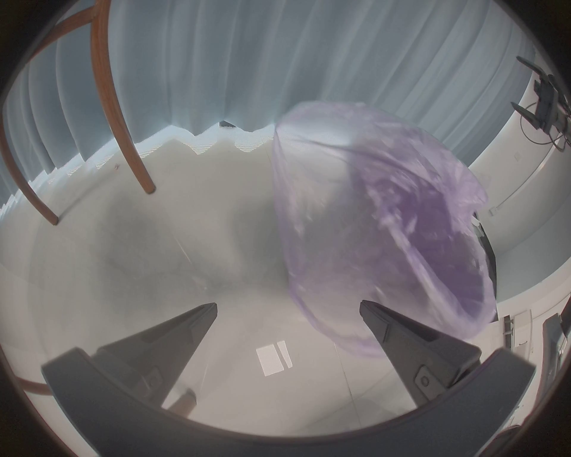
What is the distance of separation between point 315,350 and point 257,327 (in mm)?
114

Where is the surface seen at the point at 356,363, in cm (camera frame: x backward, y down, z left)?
(-23.0, 26.9, -14.1)

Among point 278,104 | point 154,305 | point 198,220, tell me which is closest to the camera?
point 154,305

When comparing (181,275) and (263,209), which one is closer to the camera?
(181,275)

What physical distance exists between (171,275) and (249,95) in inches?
19.56

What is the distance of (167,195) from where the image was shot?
308mm

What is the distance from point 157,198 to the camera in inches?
11.67

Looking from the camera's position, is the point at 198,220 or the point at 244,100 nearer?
the point at 198,220

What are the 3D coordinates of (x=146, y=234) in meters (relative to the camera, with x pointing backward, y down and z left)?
(-0.251, 0.012, 0.289)

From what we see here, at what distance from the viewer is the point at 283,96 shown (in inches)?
17.14

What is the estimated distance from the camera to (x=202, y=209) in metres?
0.316

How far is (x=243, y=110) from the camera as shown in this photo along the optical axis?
15.70 inches

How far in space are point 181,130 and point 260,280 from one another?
57.1 centimetres

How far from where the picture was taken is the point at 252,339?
220mm

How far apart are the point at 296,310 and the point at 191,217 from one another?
284mm

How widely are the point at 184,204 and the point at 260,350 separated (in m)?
0.334

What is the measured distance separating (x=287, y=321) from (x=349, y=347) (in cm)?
14.3

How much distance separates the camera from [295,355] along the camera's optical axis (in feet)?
0.726

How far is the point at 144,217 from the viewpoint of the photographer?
26.7 centimetres

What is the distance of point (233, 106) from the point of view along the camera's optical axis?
0.400 meters

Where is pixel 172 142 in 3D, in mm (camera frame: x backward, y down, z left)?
(-402, -291, 383)

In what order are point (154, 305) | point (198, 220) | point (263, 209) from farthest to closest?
point (263, 209)
point (198, 220)
point (154, 305)

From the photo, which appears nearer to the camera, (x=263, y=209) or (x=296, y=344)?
(x=296, y=344)
